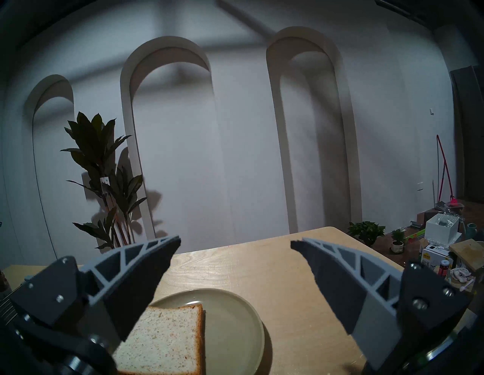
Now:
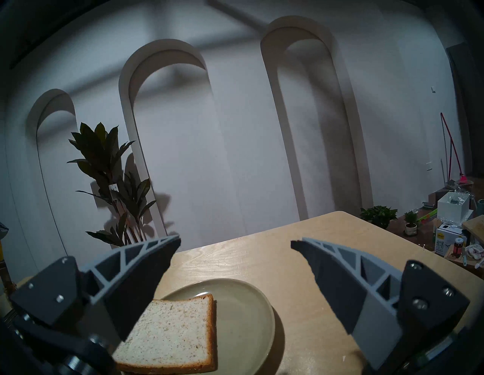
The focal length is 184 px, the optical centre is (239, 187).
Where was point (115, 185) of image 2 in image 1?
[106, 178]
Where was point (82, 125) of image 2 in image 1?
[80, 114]
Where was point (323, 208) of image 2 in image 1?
[313, 219]
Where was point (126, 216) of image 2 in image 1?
[114, 210]
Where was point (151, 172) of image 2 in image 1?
[144, 168]
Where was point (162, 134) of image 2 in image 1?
[159, 131]
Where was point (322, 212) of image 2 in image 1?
[313, 226]
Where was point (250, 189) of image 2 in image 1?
[243, 195]
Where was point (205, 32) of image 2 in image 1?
[212, 34]
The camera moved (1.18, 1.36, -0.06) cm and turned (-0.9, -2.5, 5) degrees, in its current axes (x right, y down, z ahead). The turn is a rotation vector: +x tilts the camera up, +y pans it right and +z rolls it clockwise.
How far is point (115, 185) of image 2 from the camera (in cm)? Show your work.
In image 1: (106, 178)
Lens distortion: too large to triangulate
Depth by eye: about 140.5 cm
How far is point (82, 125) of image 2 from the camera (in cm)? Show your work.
In image 1: (80, 114)
Lens distortion: too large to triangulate
Depth by eye: about 113.2 cm
